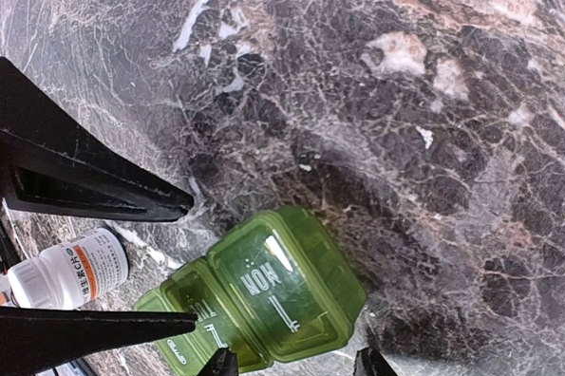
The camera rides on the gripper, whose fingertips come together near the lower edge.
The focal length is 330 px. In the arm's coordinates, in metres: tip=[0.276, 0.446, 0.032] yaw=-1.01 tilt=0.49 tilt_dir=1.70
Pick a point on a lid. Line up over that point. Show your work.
Lid: at (28, 285)
Spot straight below the gripper: (316, 334)
Offset right in the picture: about -0.109 m
Offset up in the picture: about 0.013 m
Picture right, in the arm's axes = (cos(yaw), sin(yaw)) = (cos(-1.01), sin(-1.01)) = (0.532, -0.847)
Picture up, in the arm's axes = (-sin(yaw), cos(yaw)) = (0.847, 0.532)
Move = offset right * picture right + offset up * picture up = -0.109 * (0.532, -0.847) + 0.013 * (0.847, 0.532) = (-0.047, 0.099) m
New position = tip + move = (0.276, 0.446) + (-0.047, 0.099) = (0.229, 0.545) m
Distance to move = sqrt((-0.047)^2 + 0.099^2) = 0.110 m
Lined up before moving (within 0.02 m)? 0.110 >= 0.02, so no
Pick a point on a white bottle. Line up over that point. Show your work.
White bottle: at (70, 273)
Spot straight below the gripper: (316, 334)
Offset right in the picture: about -0.105 m
Offset up in the picture: about 0.011 m
Picture right, in the arm's axes = (cos(yaw), sin(yaw)) = (cos(-1.01), sin(-1.01)) = (0.532, -0.847)
Picture up, in the arm's axes = (-sin(yaw), cos(yaw)) = (0.847, 0.532)
Move = offset right * picture right + offset up * picture up = -0.105 * (0.532, -0.847) + 0.011 * (0.847, 0.532) = (-0.047, 0.095) m
New position = tip + move = (0.276, 0.446) + (-0.047, 0.095) = (0.229, 0.541) m
Distance to move = sqrt((-0.047)^2 + 0.095^2) = 0.106 m
Lined up before moving (within 0.02 m)? 0.106 >= 0.02, so no
